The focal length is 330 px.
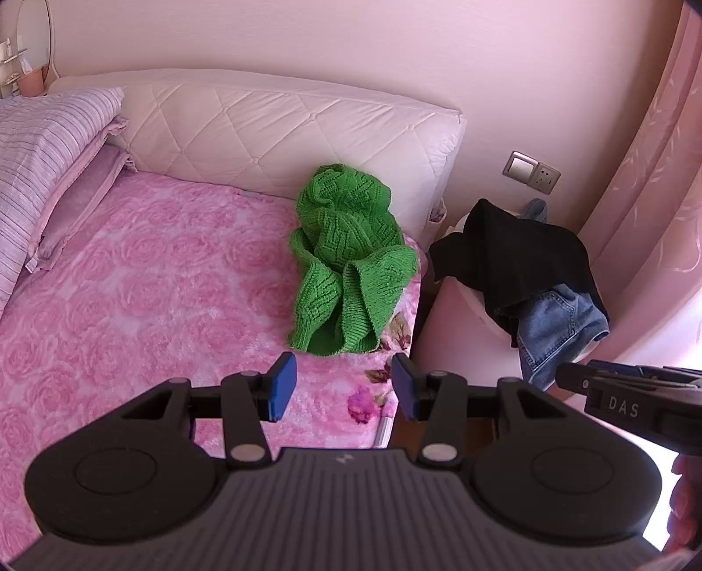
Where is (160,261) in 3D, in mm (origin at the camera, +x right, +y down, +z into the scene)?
(-402, -48, 636)

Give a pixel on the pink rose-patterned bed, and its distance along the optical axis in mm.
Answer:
[145,281], 601 mm

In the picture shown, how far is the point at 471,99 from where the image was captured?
69.1cm

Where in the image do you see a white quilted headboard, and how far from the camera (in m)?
[271, 131], 0.666 m

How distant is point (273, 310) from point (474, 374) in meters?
0.56

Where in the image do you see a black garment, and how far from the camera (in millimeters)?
[513, 259], 555 millimeters

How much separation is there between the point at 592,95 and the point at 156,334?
1.17m

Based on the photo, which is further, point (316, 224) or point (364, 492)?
point (316, 224)

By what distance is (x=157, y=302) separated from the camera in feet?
1.89

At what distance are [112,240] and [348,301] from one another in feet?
1.95

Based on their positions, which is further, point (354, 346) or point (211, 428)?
point (354, 346)

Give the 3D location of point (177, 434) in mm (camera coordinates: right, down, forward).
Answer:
(-38, 35, 63)

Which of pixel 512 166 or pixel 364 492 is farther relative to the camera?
pixel 512 166

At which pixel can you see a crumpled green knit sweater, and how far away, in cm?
[346, 268], 54.5 cm

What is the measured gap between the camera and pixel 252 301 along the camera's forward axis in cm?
60.5

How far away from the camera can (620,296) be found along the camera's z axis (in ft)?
2.00

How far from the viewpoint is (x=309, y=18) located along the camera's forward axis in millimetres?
603

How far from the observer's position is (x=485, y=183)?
85.4cm

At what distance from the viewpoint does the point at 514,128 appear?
71.7 centimetres

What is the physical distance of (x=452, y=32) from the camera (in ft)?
1.90

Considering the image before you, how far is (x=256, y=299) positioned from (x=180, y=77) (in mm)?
607
